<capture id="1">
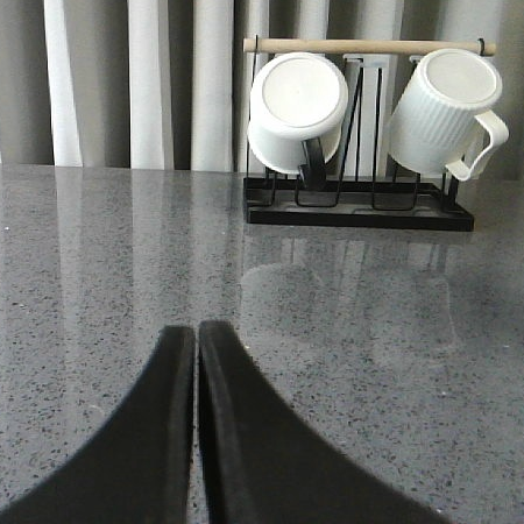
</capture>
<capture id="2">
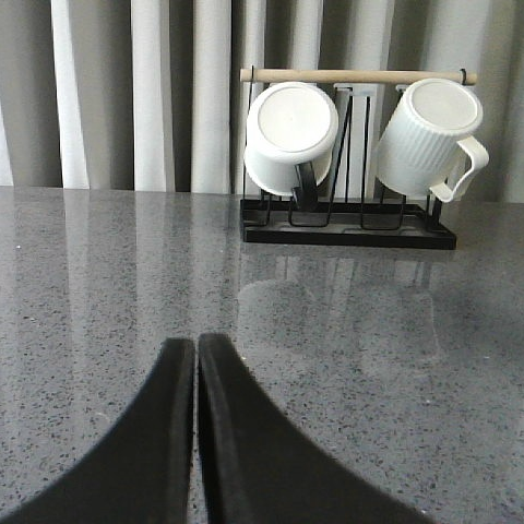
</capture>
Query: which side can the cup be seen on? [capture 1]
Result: Right.
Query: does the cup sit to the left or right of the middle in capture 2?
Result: Right.
